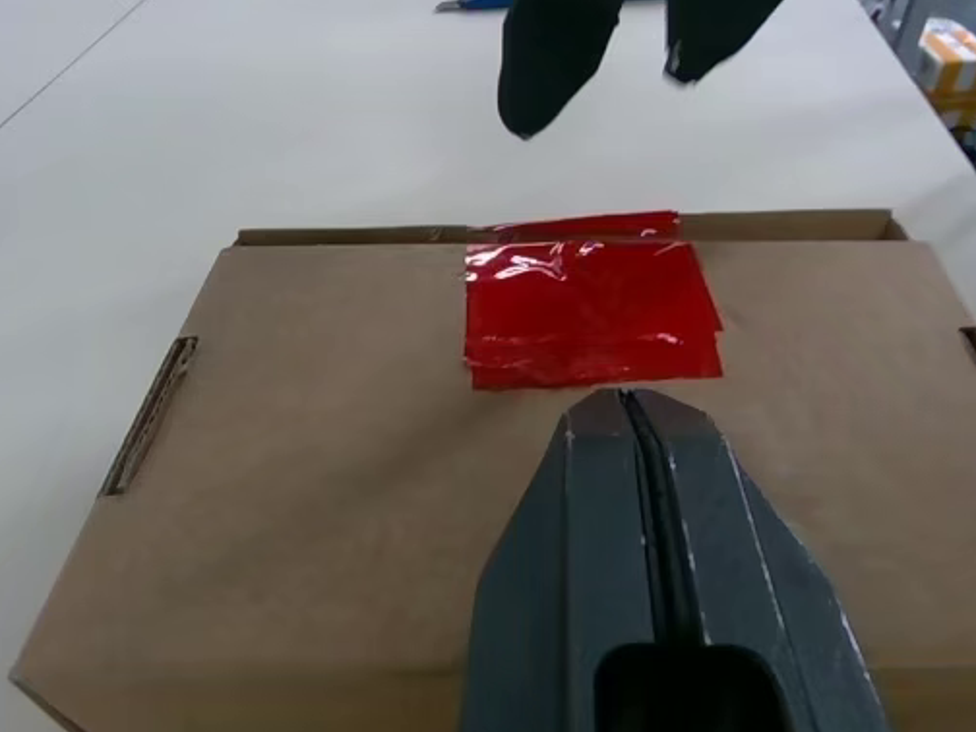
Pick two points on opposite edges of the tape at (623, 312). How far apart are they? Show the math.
Real span ≈ 4.4 cm
Edge pixels: (466, 317), (718, 309)
Apparent span = √((718 - 466)² + (317 - 309)²) = 252 px
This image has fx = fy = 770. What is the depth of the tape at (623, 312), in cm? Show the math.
Depth = focal length × real span / apparent span = 770 × 4.4 / 252 = 13.4 cm
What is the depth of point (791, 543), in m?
0.065
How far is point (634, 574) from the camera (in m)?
0.061
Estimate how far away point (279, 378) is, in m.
0.124
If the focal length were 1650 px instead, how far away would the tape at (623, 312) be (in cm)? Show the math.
Depth = focal length × real span / apparent span = 1650 × 4.4 / 252 = 28.8 cm
